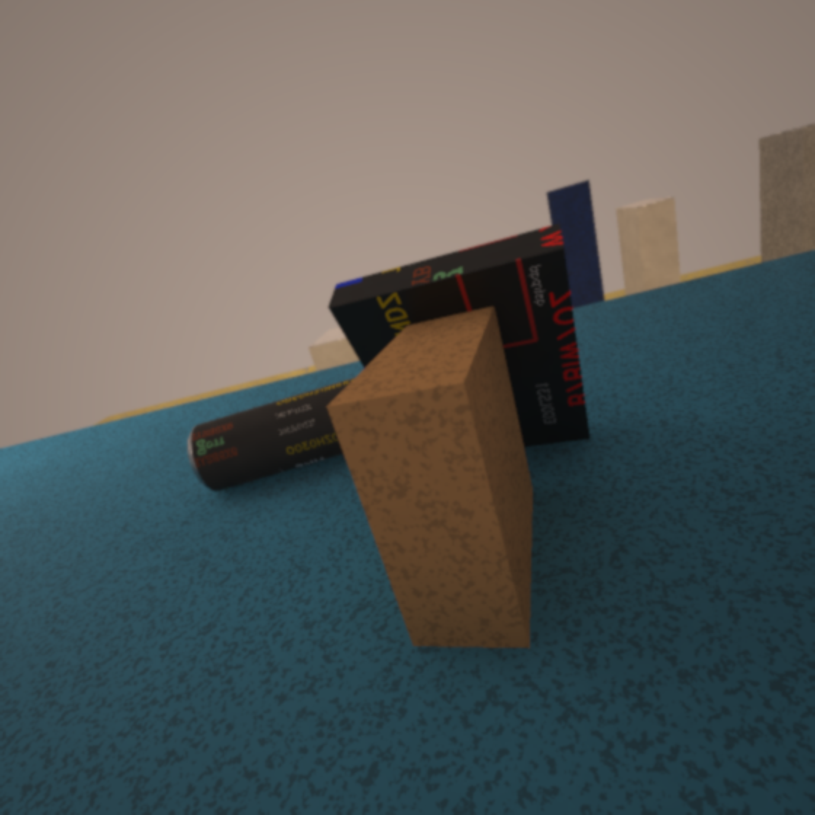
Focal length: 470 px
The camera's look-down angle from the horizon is 20°.
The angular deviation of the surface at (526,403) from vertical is 26°.
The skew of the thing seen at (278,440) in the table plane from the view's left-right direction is 6°.
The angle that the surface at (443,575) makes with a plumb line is 0°.
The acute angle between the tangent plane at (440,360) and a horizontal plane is 0°.
